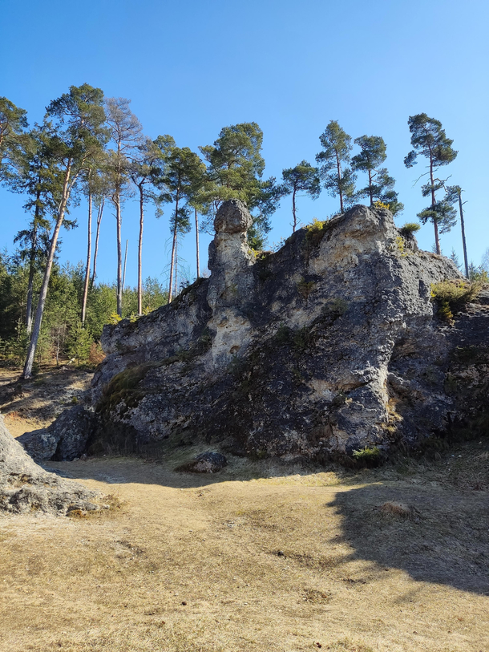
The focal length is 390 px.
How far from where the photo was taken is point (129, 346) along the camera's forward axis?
19094 mm

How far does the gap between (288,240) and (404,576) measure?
41.5 feet

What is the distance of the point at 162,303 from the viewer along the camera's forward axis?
33531 mm

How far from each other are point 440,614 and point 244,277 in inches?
522

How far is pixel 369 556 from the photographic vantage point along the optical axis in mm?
5387

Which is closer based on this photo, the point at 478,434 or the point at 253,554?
the point at 253,554

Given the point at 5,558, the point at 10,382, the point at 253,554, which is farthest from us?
the point at 10,382

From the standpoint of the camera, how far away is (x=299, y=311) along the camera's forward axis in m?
13.9

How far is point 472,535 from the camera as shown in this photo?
5.80m

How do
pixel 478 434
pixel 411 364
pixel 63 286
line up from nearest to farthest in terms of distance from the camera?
pixel 478 434 < pixel 411 364 < pixel 63 286

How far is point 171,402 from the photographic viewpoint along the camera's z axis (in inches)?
583

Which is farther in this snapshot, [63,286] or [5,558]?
[63,286]

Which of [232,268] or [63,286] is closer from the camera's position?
[232,268]

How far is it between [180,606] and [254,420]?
8151 millimetres

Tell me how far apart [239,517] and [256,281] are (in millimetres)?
10298

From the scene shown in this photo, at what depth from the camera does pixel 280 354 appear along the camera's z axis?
13.2 metres

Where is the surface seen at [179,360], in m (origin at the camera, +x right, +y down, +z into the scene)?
(-2.70, 1.43, 16.22)

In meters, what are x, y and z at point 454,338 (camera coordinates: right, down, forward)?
(6.57, 0.40, 12.25)

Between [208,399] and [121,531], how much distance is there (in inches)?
327

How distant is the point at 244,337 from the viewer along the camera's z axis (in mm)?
14914

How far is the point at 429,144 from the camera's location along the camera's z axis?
2719cm

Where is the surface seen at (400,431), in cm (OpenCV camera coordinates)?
(407, 274, 1023)

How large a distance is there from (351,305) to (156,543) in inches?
363
